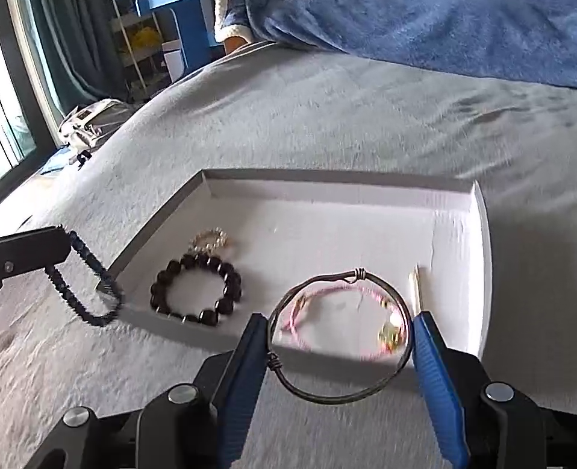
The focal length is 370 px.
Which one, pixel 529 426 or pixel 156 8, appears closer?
pixel 529 426

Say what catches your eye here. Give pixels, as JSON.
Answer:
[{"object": "thin wire bangle", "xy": [339, 338]}, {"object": "black bead bracelet", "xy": [194, 290]}, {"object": "dark blue beaded bracelet", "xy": [87, 287]}]

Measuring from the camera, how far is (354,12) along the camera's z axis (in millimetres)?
799

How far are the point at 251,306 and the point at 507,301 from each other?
0.198 metres

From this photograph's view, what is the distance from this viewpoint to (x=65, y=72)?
1.553 m

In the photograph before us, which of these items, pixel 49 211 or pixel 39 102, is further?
pixel 39 102

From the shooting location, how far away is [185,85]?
0.711m

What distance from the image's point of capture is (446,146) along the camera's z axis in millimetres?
421

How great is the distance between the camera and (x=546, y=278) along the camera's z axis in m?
0.245

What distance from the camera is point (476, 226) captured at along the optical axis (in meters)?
0.273

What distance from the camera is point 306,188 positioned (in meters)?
0.371

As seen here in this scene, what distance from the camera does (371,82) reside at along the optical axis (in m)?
0.658

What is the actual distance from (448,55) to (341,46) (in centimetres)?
27.0

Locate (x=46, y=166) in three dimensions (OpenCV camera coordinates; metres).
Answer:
(-1.318, -0.357, 1.662)

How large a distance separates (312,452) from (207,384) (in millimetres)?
142

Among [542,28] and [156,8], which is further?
[156,8]

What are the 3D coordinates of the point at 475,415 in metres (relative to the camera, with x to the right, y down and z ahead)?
(0.040, 0.040, 0.067)

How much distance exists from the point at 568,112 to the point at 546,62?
0.215m
